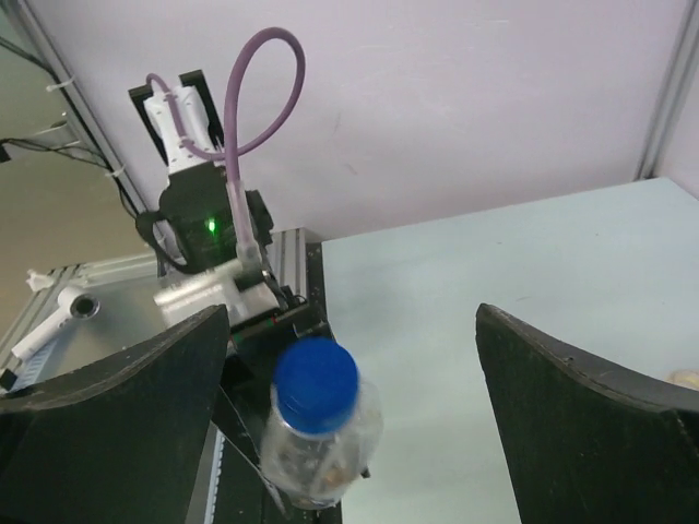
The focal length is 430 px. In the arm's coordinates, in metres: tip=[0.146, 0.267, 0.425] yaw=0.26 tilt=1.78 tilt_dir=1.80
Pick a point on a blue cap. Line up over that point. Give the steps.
Blue cap: pixel (317, 373)
Going straight down, the gripper lands: below the picture
Gap right in the picture ≈ -0.014 m
Gap up in the picture ≈ -0.013 m, ignoring height (the point only appears above the landing spot because of the viewpoint)
Picture right, in the arm's axes = (cos(yaw), sin(yaw)) = (cos(0.26), sin(0.26)) = (0.966, 0.257)
Picture up, in the arm's axes = (-sin(yaw), cos(yaw)) = (-0.257, 0.966)
Move = gap right × picture right + gap up × picture up = -0.014 × (0.966, 0.257) + (-0.013) × (-0.257, 0.966) = (-0.010, -0.016) m
New position = tip + move = (0.146, 0.267) + (-0.010, -0.016) = (0.136, 0.251) m
Distance to move = √((-0.010)² + (-0.016)²) = 0.019 m
Already lined up (within 0.02 m)? 0.019 < 0.02, so yes
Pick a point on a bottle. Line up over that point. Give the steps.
Bottle: pixel (323, 428)
Going straight down, the gripper lands: below the picture
Gap right in the picture ≈ -0.014 m
Gap up in the picture ≈ -0.025 m, ignoring height (the point only appears above the landing spot because of the viewpoint)
Picture right, in the arm's axes = (cos(yaw), sin(yaw)) = (cos(0.26), sin(0.26)) = (0.966, 0.257)
Picture up, in the arm's axes = (-sin(yaw), cos(yaw)) = (-0.257, 0.966)
Move = gap right × picture right + gap up × picture up = -0.014 × (0.966, 0.257) + (-0.025) × (-0.257, 0.966) = (-0.007, -0.028) m
New position = tip + move = (0.146, 0.267) + (-0.007, -0.028) = (0.139, 0.239) m
Distance to move = √((-0.007)² + (-0.028)²) = 0.029 m
Already lined up (within 0.02 m)? 0.029 ≥ 0.02, so no
